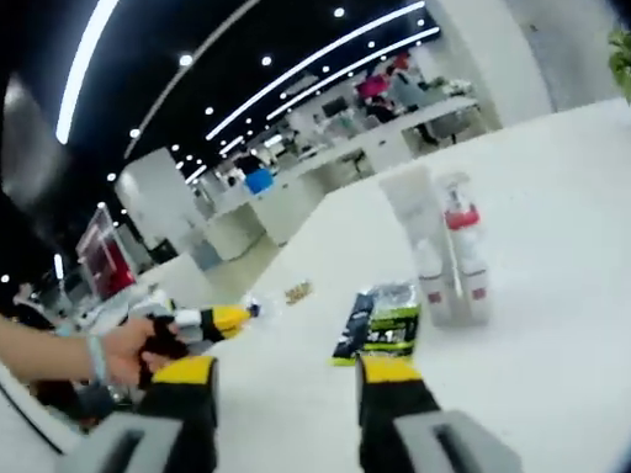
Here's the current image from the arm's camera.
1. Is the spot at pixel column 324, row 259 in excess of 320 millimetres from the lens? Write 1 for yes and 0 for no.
1
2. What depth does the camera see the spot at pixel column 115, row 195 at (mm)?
4007 millimetres
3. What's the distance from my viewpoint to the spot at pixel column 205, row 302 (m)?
1.989 metres
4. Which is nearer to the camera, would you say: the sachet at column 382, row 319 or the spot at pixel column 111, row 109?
the sachet at column 382, row 319
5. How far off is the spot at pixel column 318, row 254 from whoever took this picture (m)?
0.687 metres
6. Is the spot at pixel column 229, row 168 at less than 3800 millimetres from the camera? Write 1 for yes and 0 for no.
0
